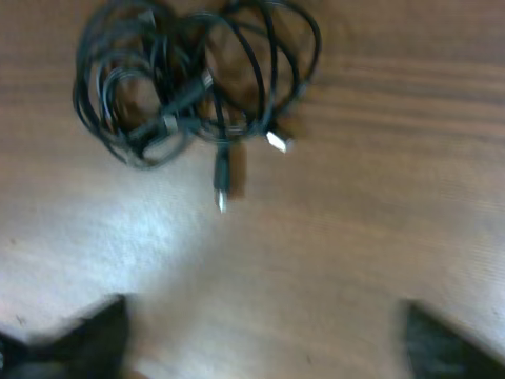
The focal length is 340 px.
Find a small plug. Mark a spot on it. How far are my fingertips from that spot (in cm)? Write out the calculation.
Where the fingertips would meet: pixel (268, 314), depth ≈ 9.5 cm
Small plug: pixel (222, 166), depth ≈ 23.9 cm
Ahead = object depth - fingertip depth = 23.9 - 9.5 = 14.4 cm
Right of the fingertips ≈ -3.3 cm
Down from the fingertips ≈ -5.0 cm
Straight-line distance = √(ahead² + right² + down²) = √(14.4² + (-3.3)² + (-5.0)²) = 15.6 cm
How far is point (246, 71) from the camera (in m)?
0.21
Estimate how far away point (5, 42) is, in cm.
29.4
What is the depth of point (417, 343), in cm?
8.2
